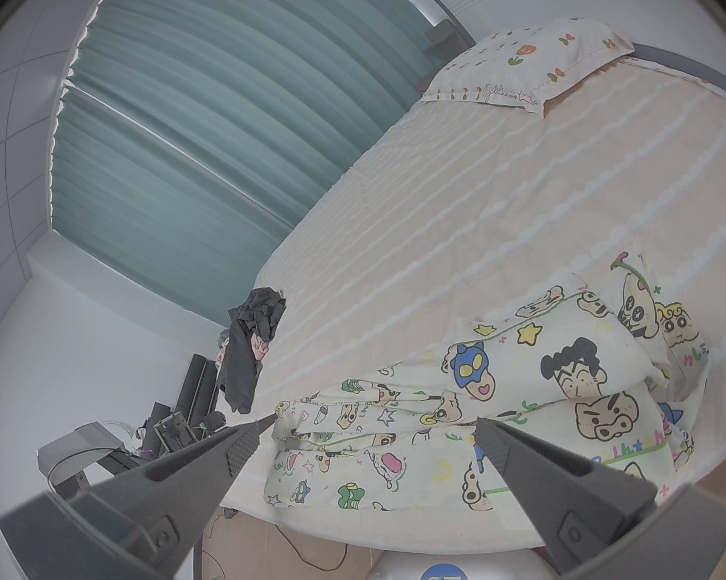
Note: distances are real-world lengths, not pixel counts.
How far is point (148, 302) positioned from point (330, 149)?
2432 mm

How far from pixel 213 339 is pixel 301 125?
7.748 ft

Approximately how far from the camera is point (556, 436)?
0.12 m

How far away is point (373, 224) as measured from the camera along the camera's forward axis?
1.931ft

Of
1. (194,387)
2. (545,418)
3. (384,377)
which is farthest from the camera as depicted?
(194,387)

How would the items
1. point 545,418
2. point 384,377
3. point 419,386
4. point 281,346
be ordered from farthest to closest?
point 281,346 > point 384,377 > point 419,386 > point 545,418

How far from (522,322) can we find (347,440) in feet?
0.84

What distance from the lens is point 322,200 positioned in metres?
1.29

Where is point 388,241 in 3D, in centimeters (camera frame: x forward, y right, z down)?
(49.2, 5.4, -10.5)

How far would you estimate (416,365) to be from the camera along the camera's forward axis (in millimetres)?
266

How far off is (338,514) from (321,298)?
0.47 m

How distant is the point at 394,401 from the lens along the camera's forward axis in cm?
25.2

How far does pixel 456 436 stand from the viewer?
0.582 feet

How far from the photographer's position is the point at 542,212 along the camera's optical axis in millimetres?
248

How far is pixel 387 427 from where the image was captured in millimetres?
232

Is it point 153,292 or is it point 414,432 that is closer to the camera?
point 414,432

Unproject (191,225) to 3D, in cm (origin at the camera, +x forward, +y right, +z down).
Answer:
(163.3, -142.1, -57.0)

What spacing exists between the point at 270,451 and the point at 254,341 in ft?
1.36

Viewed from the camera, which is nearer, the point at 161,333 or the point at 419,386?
the point at 419,386

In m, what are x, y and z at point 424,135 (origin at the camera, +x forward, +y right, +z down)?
(0.674, 0.199, -0.510)

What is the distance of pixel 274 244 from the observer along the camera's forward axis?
6.098 ft

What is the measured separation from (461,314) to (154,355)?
2.82 m
